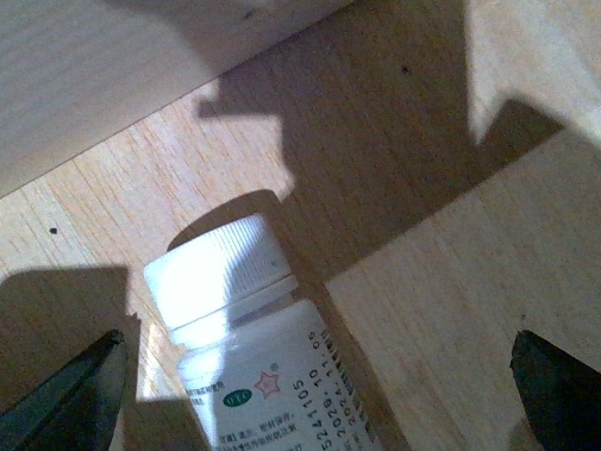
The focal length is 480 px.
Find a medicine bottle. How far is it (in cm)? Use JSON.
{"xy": [294, 444], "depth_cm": 8.2}
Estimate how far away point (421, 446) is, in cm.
11.4
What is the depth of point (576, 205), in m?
0.123
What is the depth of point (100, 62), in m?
0.074
